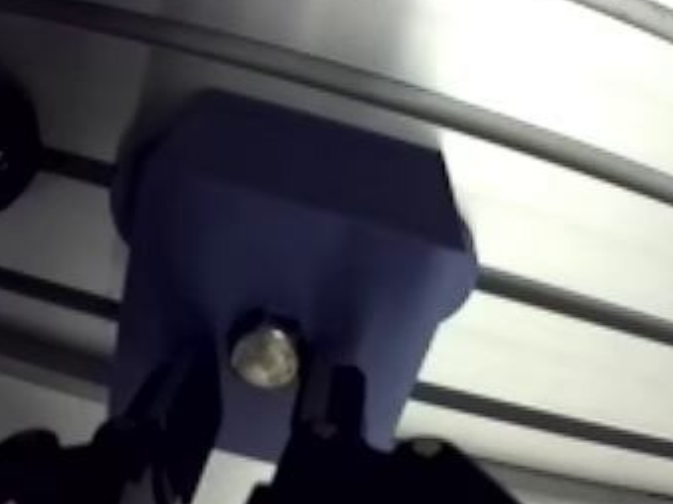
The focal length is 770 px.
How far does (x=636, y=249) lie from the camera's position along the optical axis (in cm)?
24.3

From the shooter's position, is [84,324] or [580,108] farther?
[84,324]

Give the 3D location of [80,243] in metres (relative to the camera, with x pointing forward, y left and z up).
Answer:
(0.252, 0.088, 0.004)

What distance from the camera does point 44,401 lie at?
26.6 cm

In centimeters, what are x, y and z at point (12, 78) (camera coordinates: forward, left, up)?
(22.7, 10.5, 5.7)

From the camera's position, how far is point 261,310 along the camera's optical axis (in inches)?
6.98

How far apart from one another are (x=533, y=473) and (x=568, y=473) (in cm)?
1.5

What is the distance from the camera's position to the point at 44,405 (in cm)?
26.7

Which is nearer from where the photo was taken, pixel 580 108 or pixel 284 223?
pixel 284 223

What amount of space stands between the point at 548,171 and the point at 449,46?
0.05 meters

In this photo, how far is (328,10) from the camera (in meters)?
0.21

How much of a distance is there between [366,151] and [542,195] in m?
0.06

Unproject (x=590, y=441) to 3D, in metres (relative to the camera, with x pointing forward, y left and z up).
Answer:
(0.281, -0.099, -0.074)

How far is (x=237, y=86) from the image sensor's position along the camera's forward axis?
227 millimetres

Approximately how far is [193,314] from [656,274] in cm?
15.9

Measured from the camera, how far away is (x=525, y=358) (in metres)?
0.26

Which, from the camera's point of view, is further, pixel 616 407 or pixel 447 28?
pixel 616 407

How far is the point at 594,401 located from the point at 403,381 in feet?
0.39

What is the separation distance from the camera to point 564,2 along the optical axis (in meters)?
0.21

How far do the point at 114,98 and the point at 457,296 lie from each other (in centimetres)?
12.6

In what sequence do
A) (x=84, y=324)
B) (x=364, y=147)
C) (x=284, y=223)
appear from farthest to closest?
(x=84, y=324)
(x=364, y=147)
(x=284, y=223)

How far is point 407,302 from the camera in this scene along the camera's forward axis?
17.5 centimetres

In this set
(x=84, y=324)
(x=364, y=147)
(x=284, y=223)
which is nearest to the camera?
(x=284, y=223)
